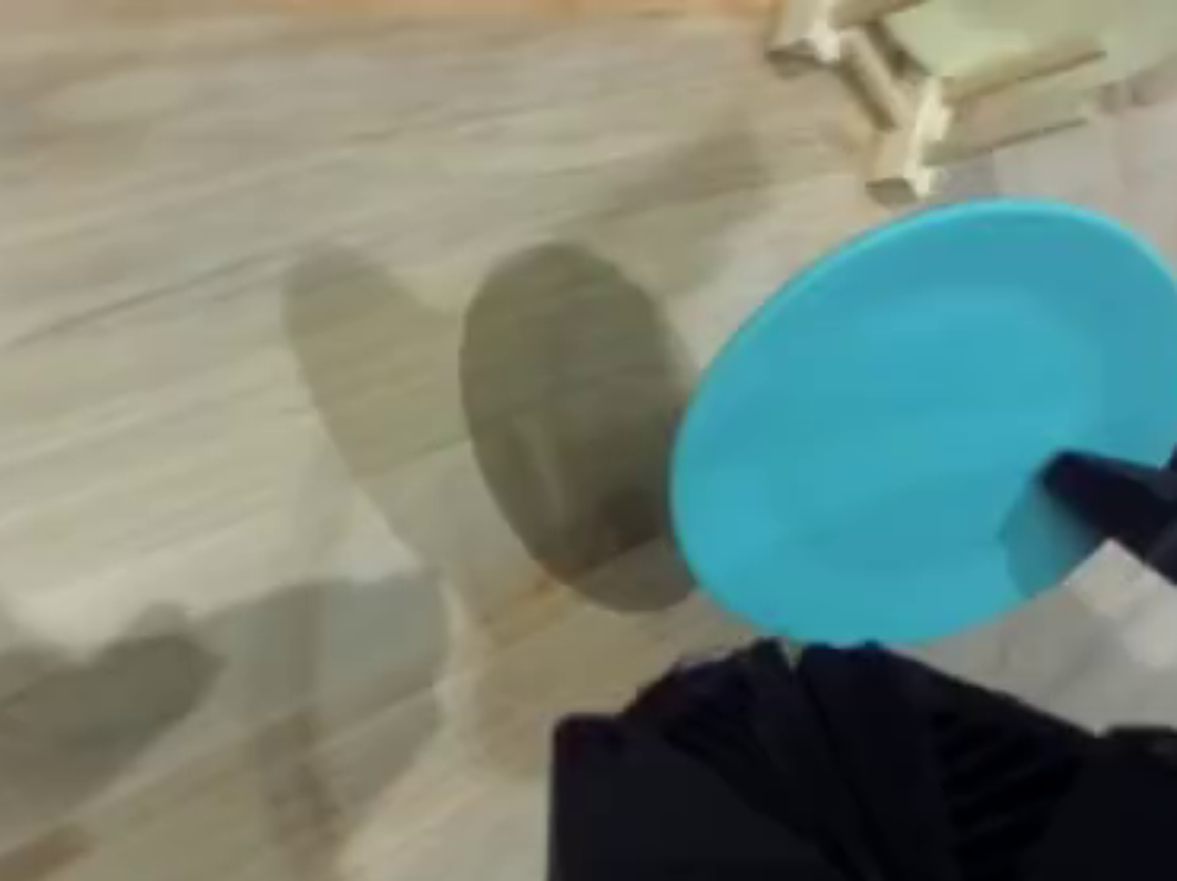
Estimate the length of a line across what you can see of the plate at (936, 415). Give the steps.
Physical span: about 11.1 cm
Edges: (739, 611), (1122, 229)
Apparent span = sqrt((1122 - 739)^2 + (611 - 229)^2) = 541 px
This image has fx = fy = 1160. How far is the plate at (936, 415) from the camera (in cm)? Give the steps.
Depth = focal length * physical span / apparent span = 1160 * 11.1 / 541 = 23.8 cm
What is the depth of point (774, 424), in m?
0.243
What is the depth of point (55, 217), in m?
0.220
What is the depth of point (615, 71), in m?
0.321
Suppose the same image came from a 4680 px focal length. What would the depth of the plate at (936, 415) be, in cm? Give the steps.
Depth = focal length * physical span / apparent span = 4680 * 11.1 / 541 = 96.0 cm
